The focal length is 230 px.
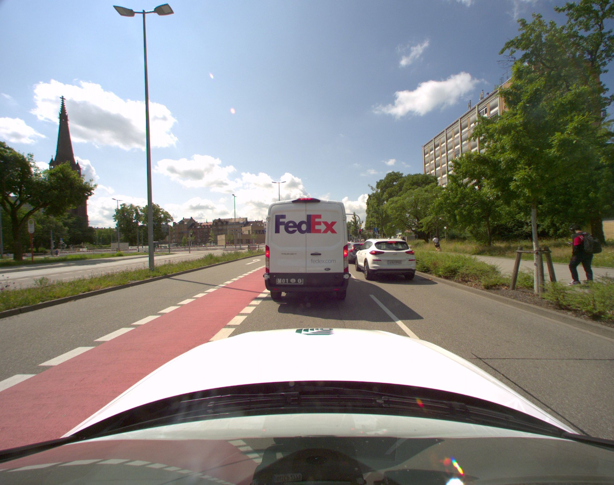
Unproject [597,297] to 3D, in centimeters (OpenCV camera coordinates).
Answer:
(503, 98, 403)

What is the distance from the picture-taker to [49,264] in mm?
18365

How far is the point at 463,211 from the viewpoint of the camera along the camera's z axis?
16.1 meters

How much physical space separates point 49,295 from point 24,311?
1058mm

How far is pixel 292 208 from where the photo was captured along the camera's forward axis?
17.7ft

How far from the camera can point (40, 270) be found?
16.2 m

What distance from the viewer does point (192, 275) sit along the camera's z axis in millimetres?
10879

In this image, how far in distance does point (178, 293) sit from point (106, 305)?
64.1 inches

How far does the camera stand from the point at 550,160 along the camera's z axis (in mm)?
5050

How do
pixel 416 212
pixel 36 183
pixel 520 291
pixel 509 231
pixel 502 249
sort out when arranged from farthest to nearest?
pixel 416 212
pixel 509 231
pixel 36 183
pixel 502 249
pixel 520 291

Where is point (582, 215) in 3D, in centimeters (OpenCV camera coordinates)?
(1542, -144, 1306)

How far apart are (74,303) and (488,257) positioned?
1900 centimetres

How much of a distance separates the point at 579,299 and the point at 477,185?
1933cm

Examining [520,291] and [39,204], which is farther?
[39,204]

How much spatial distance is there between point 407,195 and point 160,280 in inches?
1225

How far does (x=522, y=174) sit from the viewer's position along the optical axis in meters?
5.53

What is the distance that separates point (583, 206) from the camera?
12.4m

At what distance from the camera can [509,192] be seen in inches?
234

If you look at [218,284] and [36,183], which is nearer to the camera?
[218,284]

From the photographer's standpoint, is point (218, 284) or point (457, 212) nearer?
point (218, 284)

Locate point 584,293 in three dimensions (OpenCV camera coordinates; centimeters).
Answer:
(508, 96, 427)

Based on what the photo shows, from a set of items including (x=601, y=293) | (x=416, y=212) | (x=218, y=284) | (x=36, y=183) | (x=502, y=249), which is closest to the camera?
(x=601, y=293)

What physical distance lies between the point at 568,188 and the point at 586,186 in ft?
3.98
